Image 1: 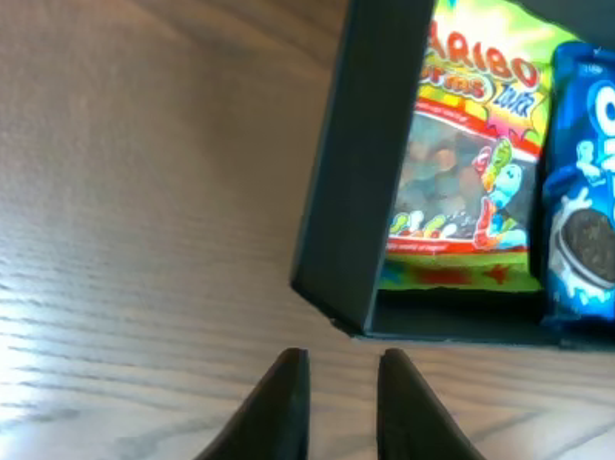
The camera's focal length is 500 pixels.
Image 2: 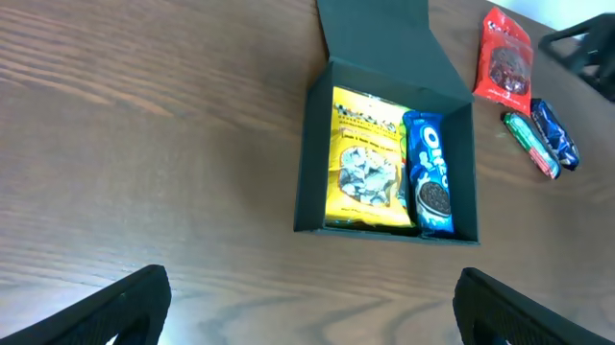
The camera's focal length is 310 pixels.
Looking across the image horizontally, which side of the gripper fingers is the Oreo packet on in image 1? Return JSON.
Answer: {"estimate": "right"}
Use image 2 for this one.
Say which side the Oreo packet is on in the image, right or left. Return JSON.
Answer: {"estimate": "right"}
